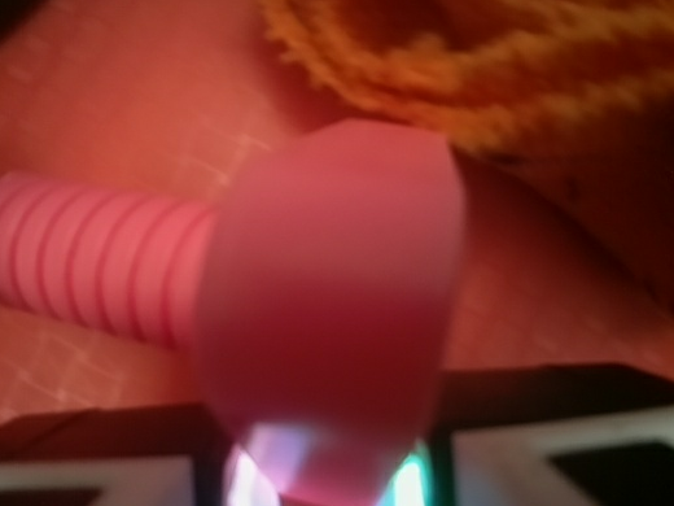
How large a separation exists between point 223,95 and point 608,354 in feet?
0.30

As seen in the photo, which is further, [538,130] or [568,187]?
[568,187]

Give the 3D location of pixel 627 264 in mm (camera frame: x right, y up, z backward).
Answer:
(54, -2, -79)

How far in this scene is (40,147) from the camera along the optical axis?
7.6 cm

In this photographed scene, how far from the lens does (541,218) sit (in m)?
0.09

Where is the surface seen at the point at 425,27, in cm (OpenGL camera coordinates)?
(1.1, 2.7, -5.2)

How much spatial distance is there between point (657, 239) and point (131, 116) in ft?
0.30

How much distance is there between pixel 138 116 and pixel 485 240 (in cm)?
7.0

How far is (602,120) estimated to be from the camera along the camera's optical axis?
0.04 metres

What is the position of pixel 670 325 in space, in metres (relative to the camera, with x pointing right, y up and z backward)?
(0.071, -0.015, -0.088)

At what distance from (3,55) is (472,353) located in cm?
10.7

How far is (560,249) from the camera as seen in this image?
8.6 centimetres

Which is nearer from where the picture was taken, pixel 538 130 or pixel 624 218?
pixel 538 130

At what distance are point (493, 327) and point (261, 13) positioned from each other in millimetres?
75

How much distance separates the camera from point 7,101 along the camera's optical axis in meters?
0.08

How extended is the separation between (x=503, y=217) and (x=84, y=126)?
8.1 centimetres

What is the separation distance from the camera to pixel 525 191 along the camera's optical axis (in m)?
0.09

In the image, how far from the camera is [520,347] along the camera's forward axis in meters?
0.08

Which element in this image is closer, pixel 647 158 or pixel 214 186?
pixel 647 158

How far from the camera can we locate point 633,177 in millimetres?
59

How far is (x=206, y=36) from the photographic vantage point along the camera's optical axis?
81mm
